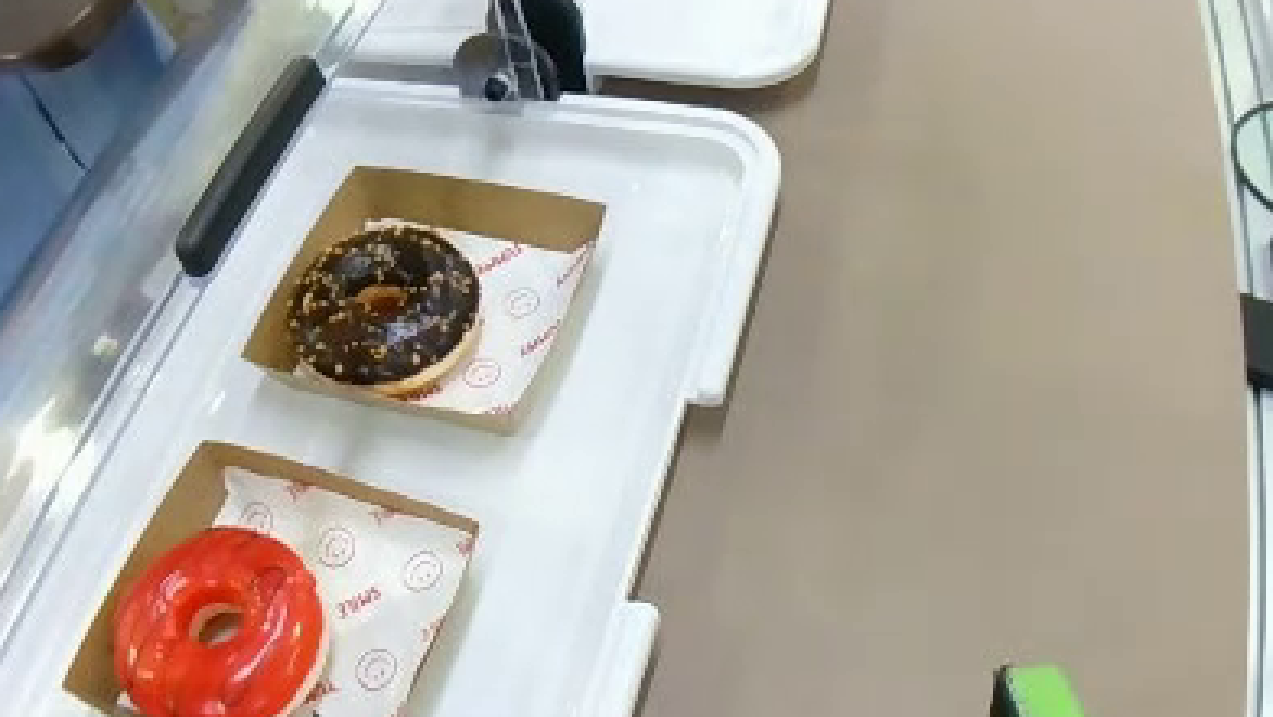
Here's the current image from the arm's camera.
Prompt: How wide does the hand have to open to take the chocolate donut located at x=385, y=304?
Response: Around 8.9 centimetres, I'd say.

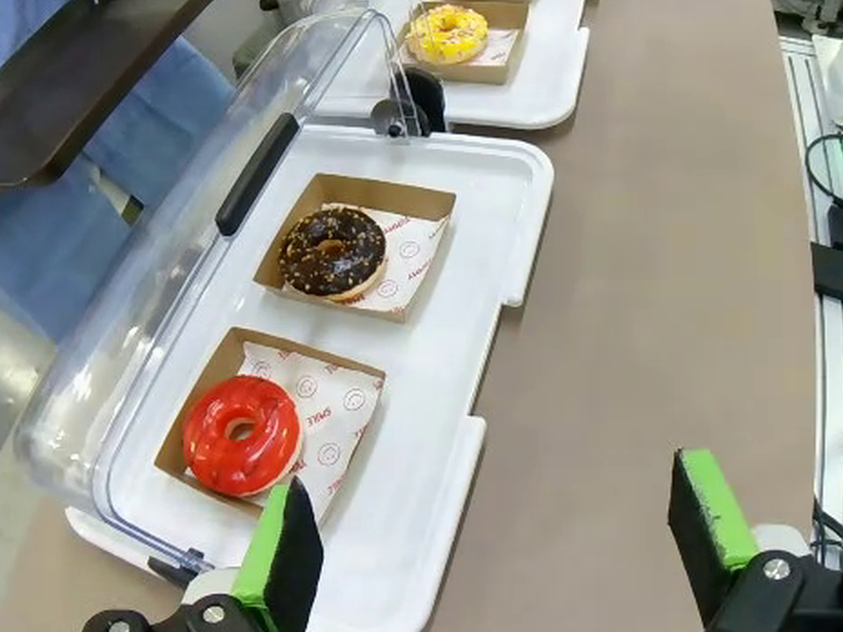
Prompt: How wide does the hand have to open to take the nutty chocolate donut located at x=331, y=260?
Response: Around 8.9 centimetres, I'd say.

